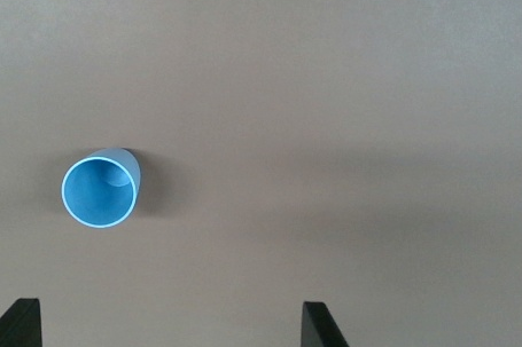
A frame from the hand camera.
The light blue cup is located 41 cm from the end effector's fingertips.
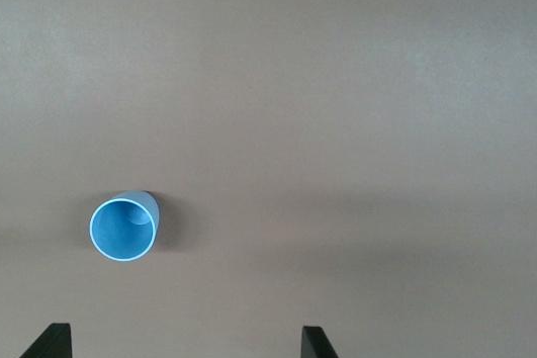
The light blue cup is located 40 cm from the end effector's fingertips.
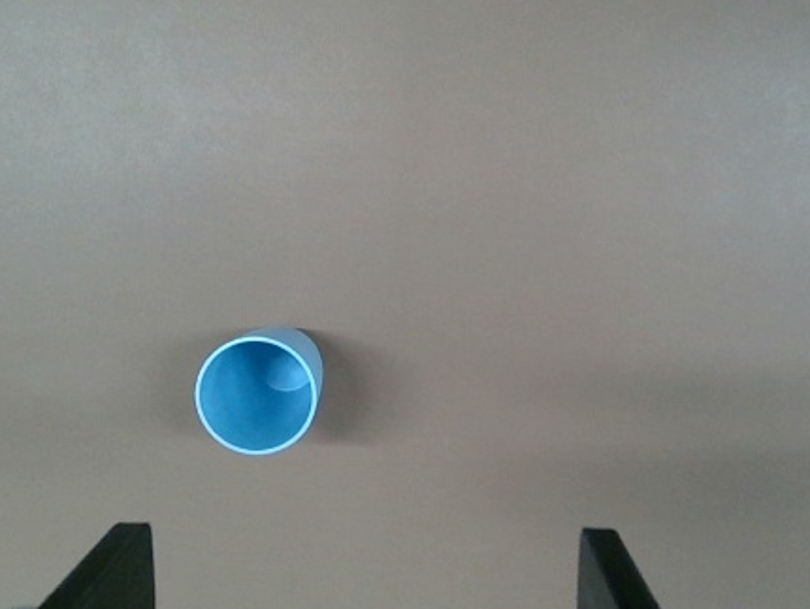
The light blue cup is located 41 cm from the end effector's fingertips.
